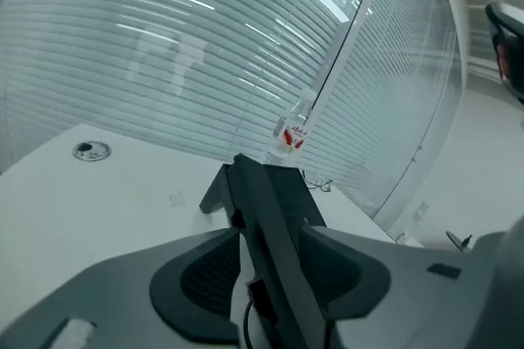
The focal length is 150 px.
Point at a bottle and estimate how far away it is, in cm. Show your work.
Pixel: (288, 136)
Opposite edges: (277, 121), (307, 133)
Apparent size = sqrt((307 - 277)^2 + (133 - 121)^2) = 32 px
Real size: about 6.3 cm
Distance from the camera = focal length * real size / apparent size = 150 * 6.3 / 32 = 29.5 cm
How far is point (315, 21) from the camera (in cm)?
31.1
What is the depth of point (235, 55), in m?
0.296
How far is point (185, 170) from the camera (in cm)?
28.5
